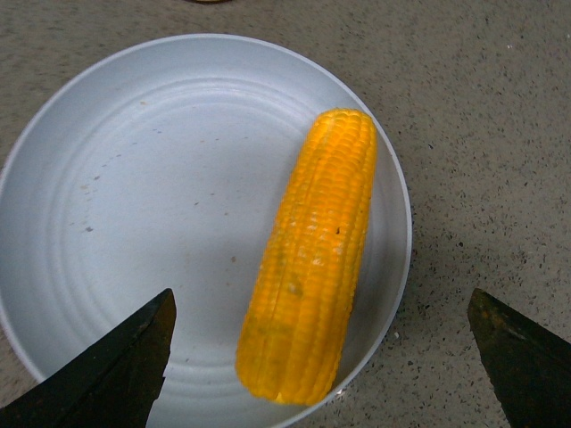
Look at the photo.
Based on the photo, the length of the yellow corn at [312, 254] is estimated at 14.9 cm.
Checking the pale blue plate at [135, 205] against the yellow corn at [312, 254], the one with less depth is the yellow corn.
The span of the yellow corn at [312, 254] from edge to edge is 4.8 cm.
